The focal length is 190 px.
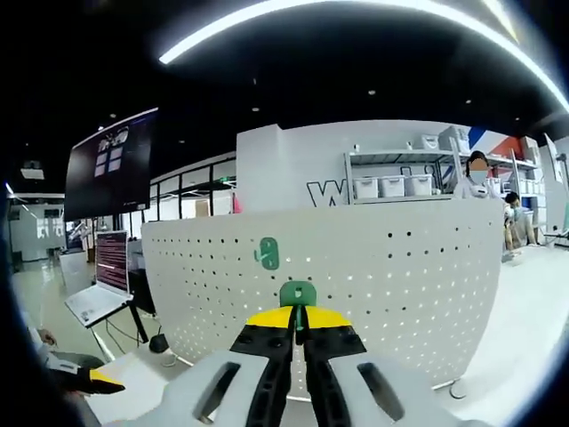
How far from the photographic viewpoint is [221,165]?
3.778 m

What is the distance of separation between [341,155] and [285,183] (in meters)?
0.936

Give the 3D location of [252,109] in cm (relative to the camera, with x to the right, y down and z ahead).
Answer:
(-64.0, -161.8, 240.3)

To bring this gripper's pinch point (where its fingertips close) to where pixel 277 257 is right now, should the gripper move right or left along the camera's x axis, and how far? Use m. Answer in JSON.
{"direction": "left", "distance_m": 0.034}

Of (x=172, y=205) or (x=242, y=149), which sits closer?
(x=242, y=149)

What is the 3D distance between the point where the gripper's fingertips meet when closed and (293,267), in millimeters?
111

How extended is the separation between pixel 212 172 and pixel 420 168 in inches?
159.50

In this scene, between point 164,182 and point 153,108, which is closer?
point 153,108

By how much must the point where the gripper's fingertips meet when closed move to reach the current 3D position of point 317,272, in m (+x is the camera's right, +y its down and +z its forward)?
(0.017, 0.012, 0.103)

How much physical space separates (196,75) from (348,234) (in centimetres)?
250.7

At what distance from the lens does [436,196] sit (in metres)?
1.821

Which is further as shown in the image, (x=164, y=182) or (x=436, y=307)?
(x=164, y=182)

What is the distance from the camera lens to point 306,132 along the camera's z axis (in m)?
2.761

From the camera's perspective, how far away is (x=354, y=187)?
6.769 feet

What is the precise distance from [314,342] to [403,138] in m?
3.094

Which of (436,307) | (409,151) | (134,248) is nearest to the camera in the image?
(436,307)

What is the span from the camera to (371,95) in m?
2.066

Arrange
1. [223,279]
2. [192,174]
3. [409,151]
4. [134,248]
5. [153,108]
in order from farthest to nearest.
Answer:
[192,174], [134,248], [409,151], [153,108], [223,279]

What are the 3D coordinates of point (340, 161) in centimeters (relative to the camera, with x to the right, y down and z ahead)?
(66.9, -84.4, 261.6)

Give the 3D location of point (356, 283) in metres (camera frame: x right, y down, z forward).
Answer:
(0.077, 0.081, 0.218)

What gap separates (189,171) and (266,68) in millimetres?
3315

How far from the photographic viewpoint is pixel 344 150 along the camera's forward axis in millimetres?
2603

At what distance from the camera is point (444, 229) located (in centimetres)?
18.7

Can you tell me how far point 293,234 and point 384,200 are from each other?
1.995 metres

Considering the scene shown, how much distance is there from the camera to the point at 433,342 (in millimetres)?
186

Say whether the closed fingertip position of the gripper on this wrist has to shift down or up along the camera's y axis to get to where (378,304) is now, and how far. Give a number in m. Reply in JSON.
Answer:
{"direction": "down", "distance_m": 0.057}

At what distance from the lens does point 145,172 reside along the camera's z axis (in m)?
0.427
